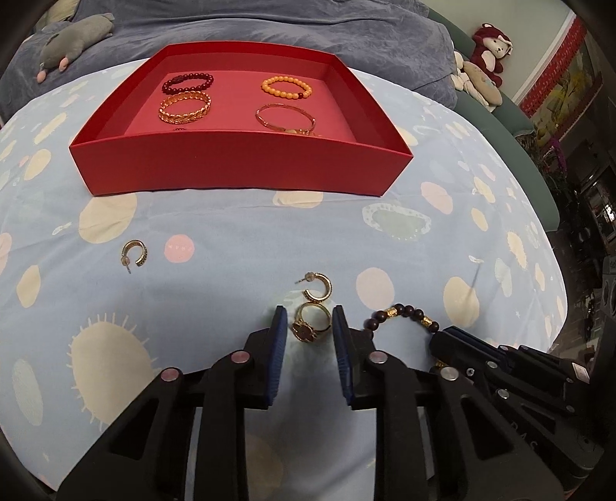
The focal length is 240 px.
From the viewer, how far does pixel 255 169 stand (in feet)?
0.47

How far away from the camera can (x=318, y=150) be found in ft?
0.45

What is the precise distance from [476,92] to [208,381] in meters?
1.99

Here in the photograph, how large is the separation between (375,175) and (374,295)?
0.289 ft

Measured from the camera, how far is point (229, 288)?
4.95 inches

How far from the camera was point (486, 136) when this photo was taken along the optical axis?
0.78m

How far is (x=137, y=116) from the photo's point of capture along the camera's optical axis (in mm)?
167

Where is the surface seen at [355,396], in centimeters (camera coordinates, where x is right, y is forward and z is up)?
(1.5, 6.4, -4.7)

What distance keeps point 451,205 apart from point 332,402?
0.755 feet

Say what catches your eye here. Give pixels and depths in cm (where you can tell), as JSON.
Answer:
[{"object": "spotted bedsheet", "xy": [216, 239], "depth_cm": 13.7}, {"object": "red box", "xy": [238, 170], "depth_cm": 14.1}, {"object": "gold ring", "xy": [311, 321]}]

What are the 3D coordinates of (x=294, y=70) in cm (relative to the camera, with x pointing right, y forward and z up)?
(-2.0, 27.0, 25.9)

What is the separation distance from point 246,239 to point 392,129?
14.6cm

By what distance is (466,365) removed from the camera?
10.2 cm

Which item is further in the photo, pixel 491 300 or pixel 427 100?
pixel 427 100

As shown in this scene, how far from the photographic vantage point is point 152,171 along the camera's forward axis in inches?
4.80

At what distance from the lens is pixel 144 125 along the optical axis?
0.16m

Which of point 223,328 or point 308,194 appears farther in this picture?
point 308,194

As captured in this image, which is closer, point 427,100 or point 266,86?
point 266,86
